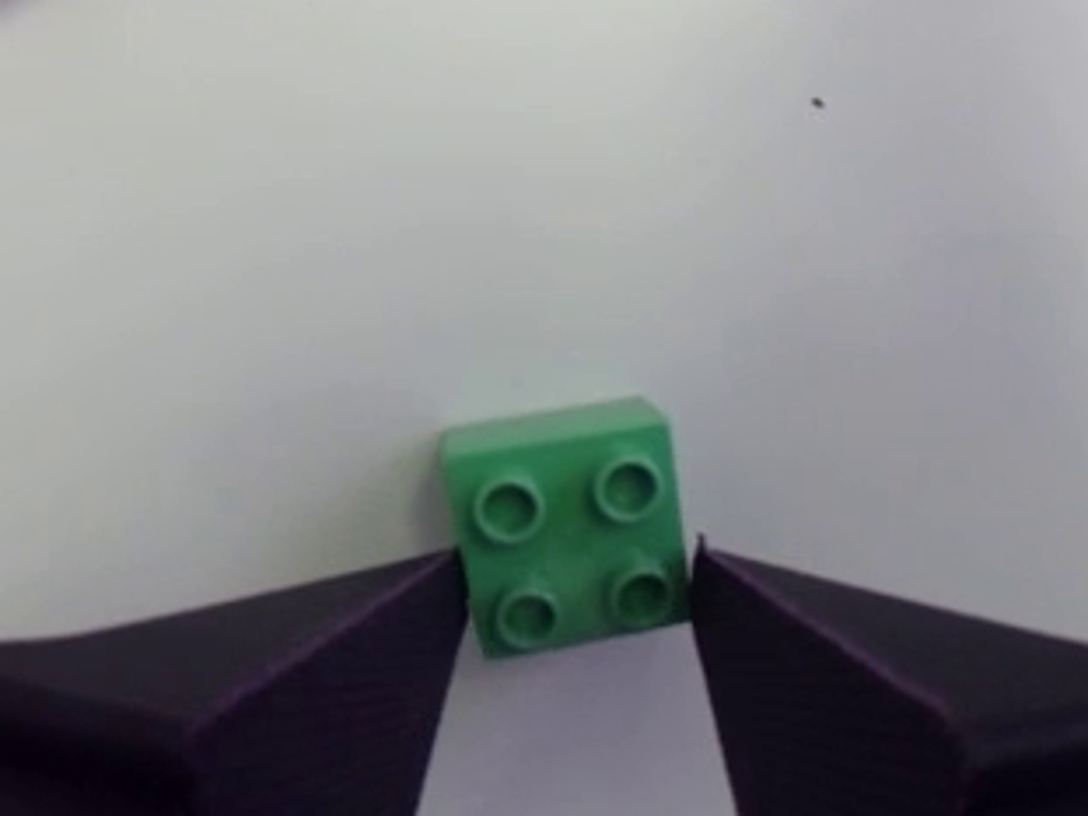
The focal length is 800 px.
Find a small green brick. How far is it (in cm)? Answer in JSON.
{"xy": [578, 520], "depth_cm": 10.6}
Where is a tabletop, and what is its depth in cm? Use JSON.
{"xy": [960, 173], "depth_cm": 12.8}
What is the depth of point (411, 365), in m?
0.121
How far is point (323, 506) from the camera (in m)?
0.121
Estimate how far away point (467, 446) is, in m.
0.110
